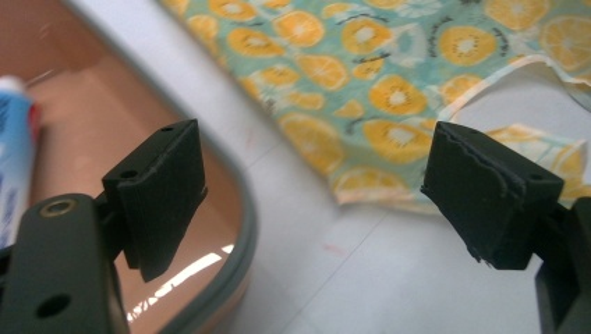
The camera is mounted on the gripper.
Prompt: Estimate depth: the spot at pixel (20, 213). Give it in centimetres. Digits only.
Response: 17.0

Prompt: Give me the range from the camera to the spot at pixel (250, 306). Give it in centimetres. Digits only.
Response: 17.1

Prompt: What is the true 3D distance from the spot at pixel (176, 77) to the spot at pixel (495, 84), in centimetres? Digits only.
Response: 27.3

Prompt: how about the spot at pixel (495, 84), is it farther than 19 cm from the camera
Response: Yes

